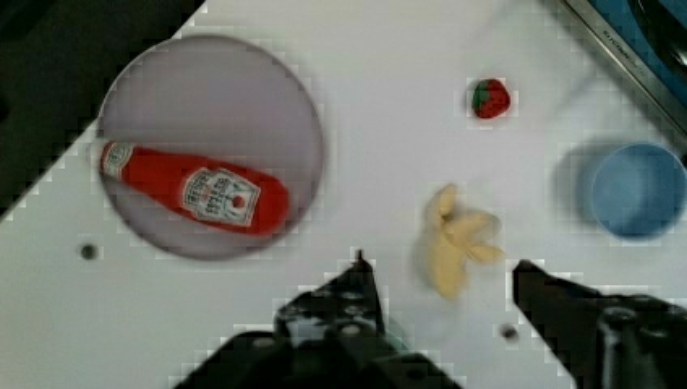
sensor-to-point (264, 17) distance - 0.58 m
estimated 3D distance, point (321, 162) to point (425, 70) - 0.16 m
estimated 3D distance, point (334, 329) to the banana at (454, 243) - 0.49 m
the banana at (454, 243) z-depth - 0.58 m
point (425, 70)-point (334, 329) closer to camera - point (334, 329)
